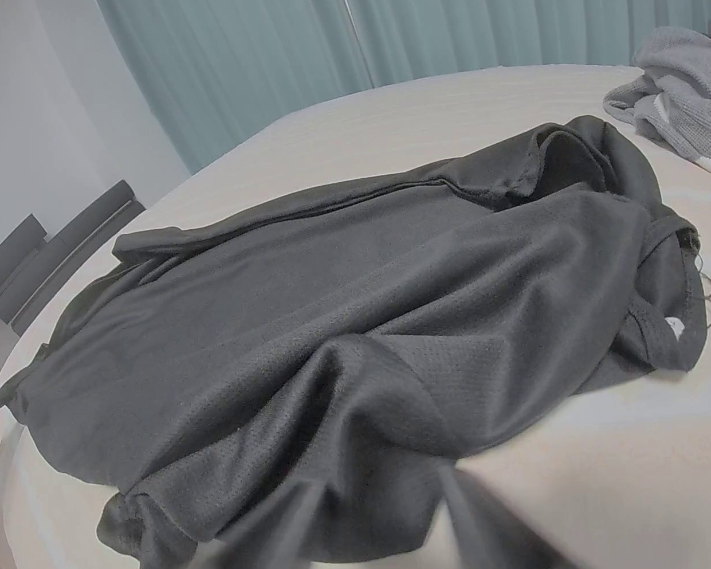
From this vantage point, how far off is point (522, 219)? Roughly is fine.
4 inches.
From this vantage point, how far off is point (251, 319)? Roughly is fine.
7 inches.
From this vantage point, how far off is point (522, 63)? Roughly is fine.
40 inches.
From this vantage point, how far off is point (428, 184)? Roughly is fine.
9 inches.
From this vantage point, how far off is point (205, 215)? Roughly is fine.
16 inches.
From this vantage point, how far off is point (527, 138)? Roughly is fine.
7 inches.
